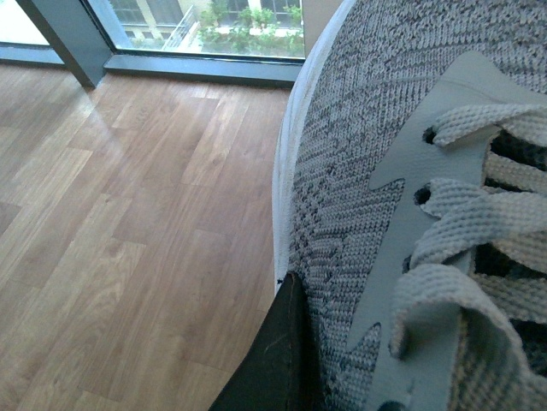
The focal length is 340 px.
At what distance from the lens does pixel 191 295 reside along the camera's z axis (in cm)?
71.0

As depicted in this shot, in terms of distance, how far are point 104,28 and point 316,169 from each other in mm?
1337

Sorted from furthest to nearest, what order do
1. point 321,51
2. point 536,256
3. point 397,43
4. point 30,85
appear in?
point 30,85, point 321,51, point 397,43, point 536,256

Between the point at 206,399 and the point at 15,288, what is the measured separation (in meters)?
0.540

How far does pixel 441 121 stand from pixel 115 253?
2.750 ft

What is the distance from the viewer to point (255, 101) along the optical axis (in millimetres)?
1019

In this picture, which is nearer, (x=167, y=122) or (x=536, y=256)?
(x=536, y=256)

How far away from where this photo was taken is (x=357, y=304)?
0.070 meters

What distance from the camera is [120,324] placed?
69.9 cm

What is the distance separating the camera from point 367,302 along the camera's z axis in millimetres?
69

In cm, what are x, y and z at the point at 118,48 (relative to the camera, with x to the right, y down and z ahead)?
(-54.7, -57.1, 119.4)

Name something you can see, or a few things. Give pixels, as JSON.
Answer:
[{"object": "window", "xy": [213, 26]}]

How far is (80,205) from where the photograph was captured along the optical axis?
0.892 meters

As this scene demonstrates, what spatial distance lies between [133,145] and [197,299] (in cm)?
53.5

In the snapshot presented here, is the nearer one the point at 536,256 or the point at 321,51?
the point at 536,256

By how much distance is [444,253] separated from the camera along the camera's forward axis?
6.1cm

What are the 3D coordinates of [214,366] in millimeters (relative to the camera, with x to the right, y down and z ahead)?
(-109, 287, 628)

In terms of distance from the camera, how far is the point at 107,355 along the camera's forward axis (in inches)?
26.28
